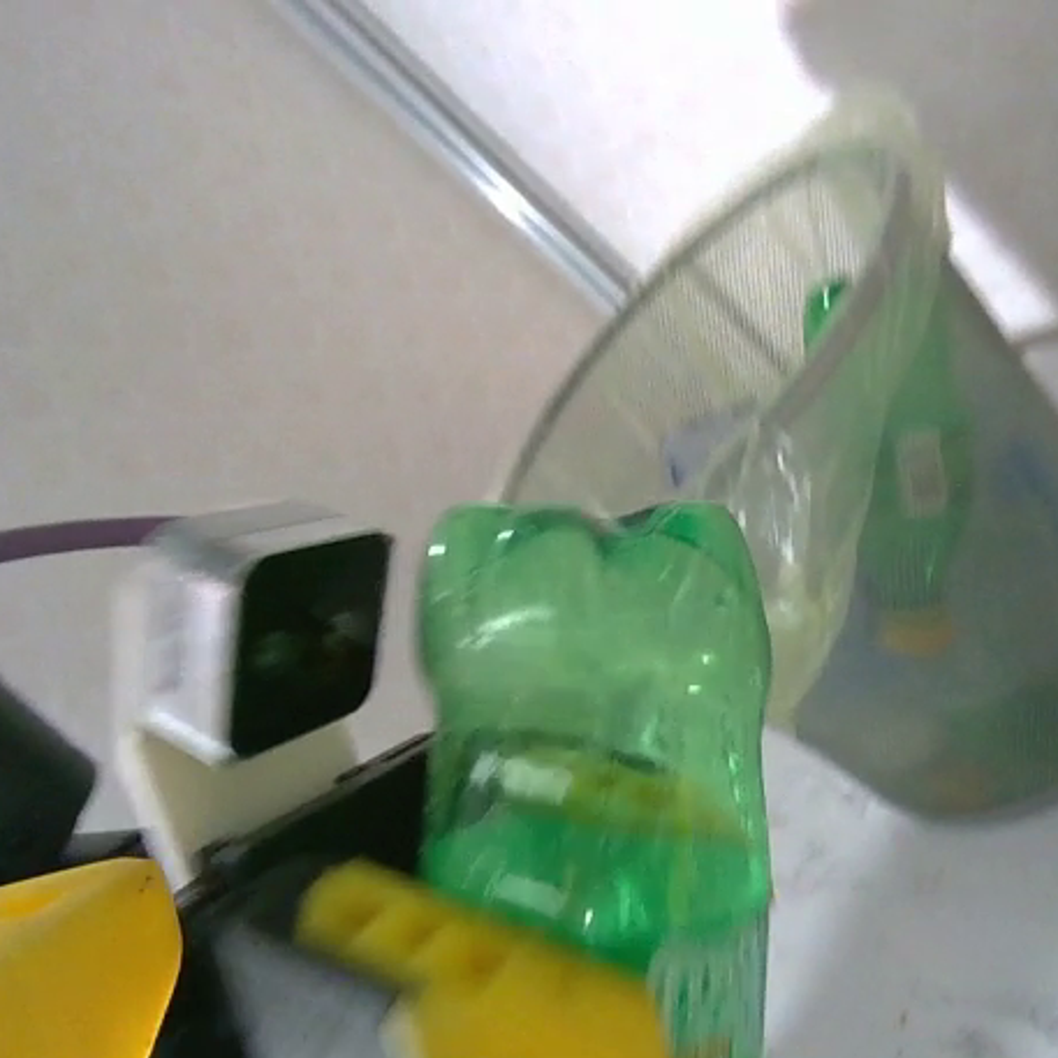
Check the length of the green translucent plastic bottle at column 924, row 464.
Approx. 143 mm
